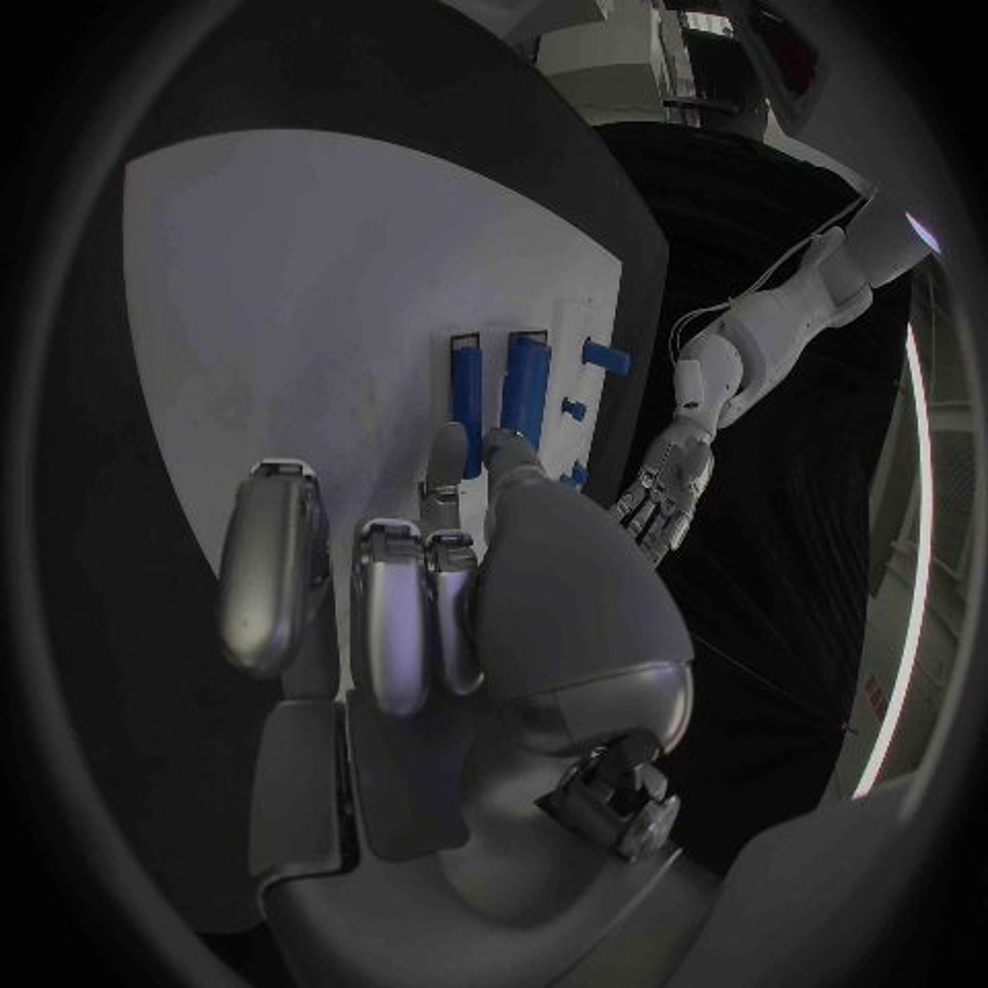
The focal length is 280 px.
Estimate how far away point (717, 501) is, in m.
0.719
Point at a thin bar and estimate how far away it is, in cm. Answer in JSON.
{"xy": [470, 381], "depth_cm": 12.5}
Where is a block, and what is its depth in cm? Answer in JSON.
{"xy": [527, 385], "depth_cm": 14.7}
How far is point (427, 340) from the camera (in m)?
0.123
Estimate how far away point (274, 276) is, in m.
0.066
